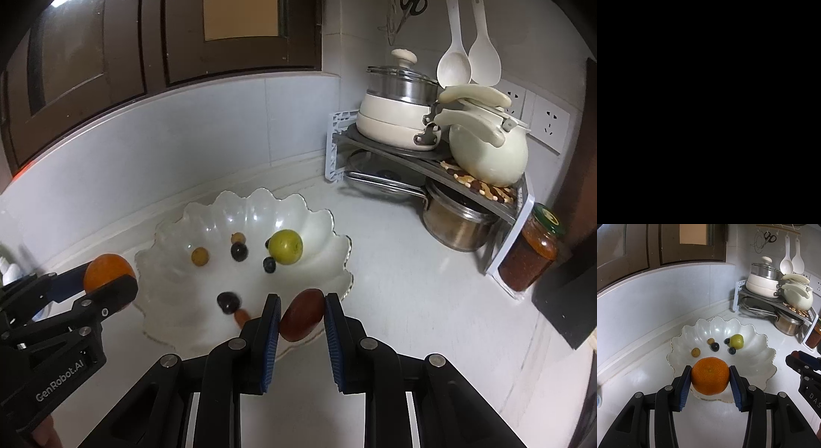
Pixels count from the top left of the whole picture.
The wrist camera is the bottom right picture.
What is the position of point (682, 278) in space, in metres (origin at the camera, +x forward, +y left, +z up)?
(0.309, 0.087, 0.194)

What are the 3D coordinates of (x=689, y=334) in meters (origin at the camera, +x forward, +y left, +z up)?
(0.323, 0.060, 0.003)

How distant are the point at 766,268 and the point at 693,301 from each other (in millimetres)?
343

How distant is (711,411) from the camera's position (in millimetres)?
198

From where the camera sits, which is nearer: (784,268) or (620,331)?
(620,331)

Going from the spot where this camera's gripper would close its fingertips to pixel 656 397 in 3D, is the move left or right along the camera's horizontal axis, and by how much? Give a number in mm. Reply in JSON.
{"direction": "left", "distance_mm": 39}

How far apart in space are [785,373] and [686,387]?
0.33m

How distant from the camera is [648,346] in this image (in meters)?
0.32

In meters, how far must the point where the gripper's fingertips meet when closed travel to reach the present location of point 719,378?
0.04

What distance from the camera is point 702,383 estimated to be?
3.73 inches

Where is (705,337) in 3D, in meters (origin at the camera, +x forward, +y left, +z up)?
(0.351, 0.011, -0.005)

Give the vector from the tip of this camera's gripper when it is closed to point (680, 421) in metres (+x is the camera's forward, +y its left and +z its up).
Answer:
(0.046, 0.066, -0.152)

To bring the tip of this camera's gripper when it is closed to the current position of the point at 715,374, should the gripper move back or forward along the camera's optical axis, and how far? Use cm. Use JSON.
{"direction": "back", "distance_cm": 3.2}

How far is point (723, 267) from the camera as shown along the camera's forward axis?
40.3 centimetres

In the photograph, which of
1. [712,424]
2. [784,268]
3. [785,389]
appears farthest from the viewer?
[784,268]

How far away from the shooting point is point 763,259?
333mm

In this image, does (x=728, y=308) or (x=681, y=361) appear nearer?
(x=681, y=361)

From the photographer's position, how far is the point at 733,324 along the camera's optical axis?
1.189 ft

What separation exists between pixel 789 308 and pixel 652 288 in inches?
20.24

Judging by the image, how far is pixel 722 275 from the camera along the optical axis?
429mm

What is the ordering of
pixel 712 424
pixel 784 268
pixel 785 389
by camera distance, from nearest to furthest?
pixel 712 424
pixel 785 389
pixel 784 268

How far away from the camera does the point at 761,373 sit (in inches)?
9.19

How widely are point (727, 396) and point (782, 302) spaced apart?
44.5cm

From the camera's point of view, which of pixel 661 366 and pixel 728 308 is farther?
pixel 728 308

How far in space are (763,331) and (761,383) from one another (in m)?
0.28

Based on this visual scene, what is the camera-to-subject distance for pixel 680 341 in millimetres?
296

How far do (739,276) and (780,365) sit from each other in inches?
19.46
